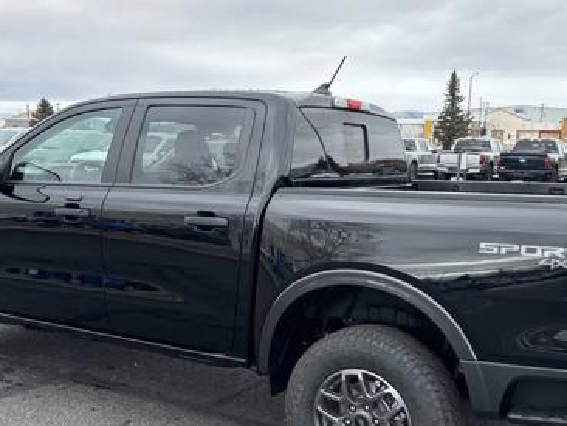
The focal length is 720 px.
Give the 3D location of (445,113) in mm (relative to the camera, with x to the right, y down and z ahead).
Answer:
(16596, -10099, 74241)

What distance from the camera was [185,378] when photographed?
15.7 ft

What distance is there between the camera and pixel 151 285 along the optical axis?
378cm

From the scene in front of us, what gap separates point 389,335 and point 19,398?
2.52m

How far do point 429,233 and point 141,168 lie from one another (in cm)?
170

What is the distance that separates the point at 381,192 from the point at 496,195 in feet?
1.71

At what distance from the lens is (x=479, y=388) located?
287 centimetres

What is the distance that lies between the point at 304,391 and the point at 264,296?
49 centimetres

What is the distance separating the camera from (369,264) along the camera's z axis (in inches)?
122

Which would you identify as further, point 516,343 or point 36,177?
point 36,177

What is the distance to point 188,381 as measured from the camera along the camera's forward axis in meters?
4.73

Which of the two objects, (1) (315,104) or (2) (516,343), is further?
(1) (315,104)

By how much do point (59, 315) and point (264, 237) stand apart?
5.07 ft

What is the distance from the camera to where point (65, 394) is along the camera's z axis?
4.50 metres

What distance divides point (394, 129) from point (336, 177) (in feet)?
3.21

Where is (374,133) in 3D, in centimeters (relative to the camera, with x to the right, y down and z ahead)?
(55, -48, 443)

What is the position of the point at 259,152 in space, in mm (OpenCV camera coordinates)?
(-117, -294, 3587)

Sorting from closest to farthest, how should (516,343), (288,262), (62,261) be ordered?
(516,343) → (288,262) → (62,261)

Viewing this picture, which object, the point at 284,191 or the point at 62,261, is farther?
the point at 62,261

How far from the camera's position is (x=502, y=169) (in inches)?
930

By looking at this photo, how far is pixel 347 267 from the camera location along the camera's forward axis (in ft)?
10.4

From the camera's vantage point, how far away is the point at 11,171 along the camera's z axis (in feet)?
14.7

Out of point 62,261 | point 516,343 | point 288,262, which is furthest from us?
point 62,261
